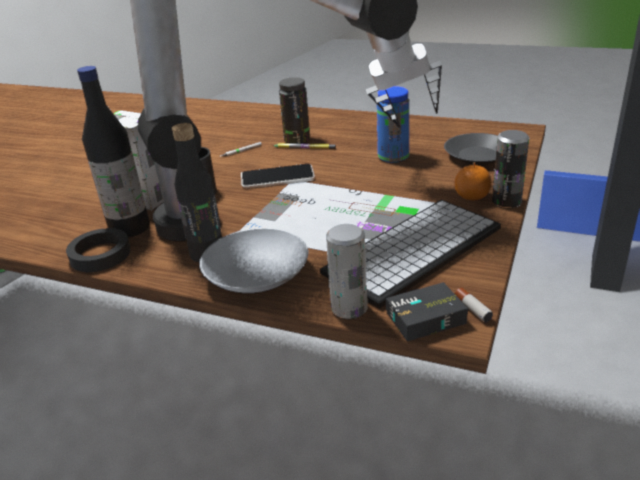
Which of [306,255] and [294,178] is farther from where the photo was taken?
[294,178]

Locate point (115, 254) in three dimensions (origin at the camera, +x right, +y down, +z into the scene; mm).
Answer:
(-346, 25, 1052)

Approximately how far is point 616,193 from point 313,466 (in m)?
1.360

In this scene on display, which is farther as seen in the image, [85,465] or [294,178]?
[85,465]

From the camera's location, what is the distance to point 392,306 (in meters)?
0.872

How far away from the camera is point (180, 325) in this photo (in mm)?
2342

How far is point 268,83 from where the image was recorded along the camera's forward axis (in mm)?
4710

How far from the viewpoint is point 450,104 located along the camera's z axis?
13.381 ft

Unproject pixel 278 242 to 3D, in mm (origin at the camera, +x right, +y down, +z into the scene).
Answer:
(-70, 4, 1052)

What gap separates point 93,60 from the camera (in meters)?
3.624

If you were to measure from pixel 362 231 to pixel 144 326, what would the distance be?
1704mm

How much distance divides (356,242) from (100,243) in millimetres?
533

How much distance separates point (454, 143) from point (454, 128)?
121 millimetres

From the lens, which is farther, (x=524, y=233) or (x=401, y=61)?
(x=524, y=233)

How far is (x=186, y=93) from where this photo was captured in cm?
430.3

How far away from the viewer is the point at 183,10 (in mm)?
4097

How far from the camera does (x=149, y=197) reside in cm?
120.5

